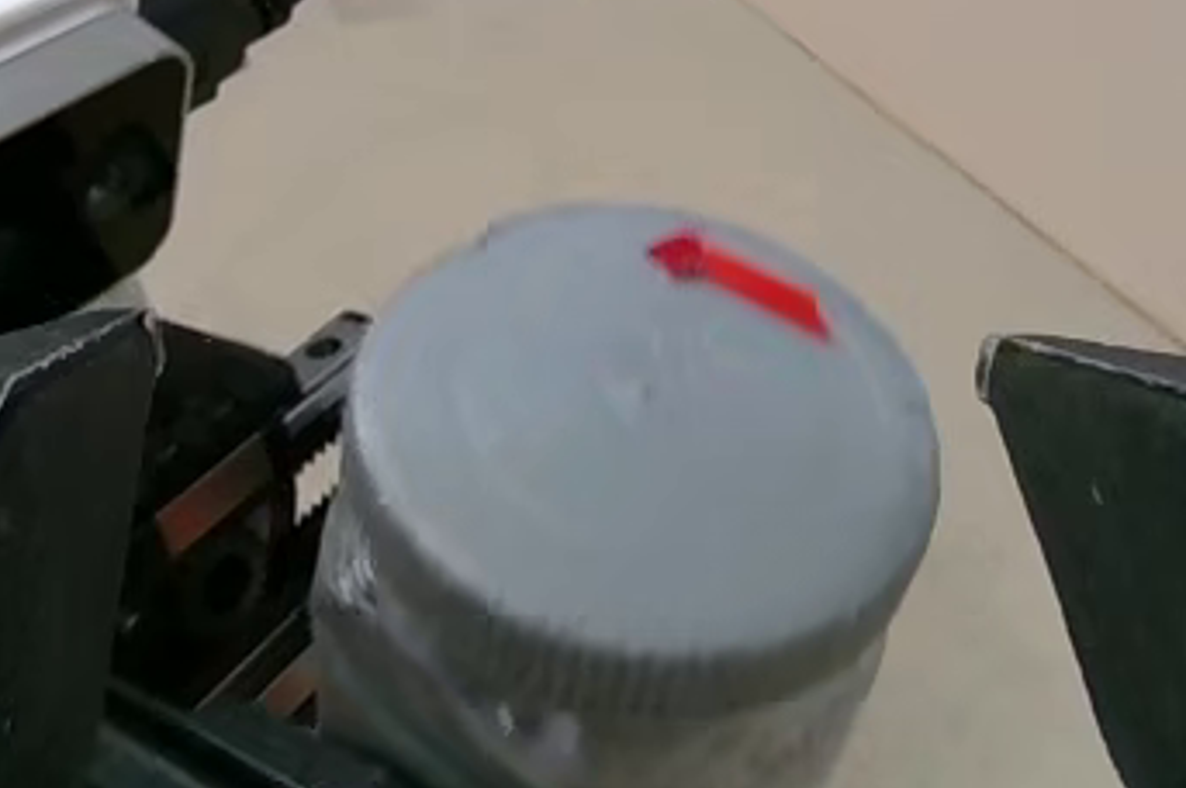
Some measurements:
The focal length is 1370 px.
To grasp the grey lid at pixel column 637, row 489, what opening width is needed? No need to be exact.

about 2 in

